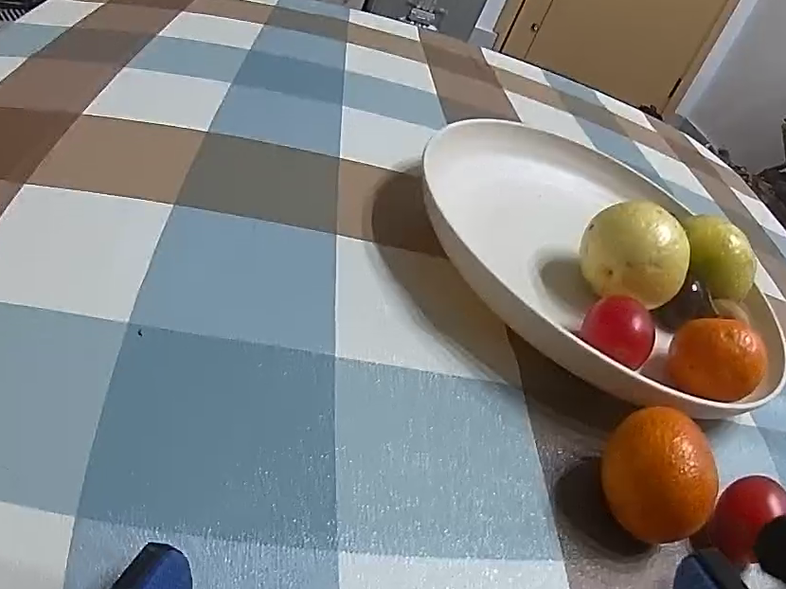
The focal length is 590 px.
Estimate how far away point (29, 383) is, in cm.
15.2
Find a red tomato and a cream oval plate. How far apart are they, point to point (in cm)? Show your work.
Red tomato: pixel (618, 324), depth ~ 23.3 cm
Cream oval plate: pixel (513, 196), depth ~ 32.8 cm
Difference in the image plane ~ 9.0 cm
Depth difference = 32.8 - 23.3 = 9.5 cm
Total distance = sqrt(difference in the image plane**2 + depth difference**2) = sqrt(9.0**2 + 9.5**2) = 13.1 cm
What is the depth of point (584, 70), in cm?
273.3
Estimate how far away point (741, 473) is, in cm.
25.1
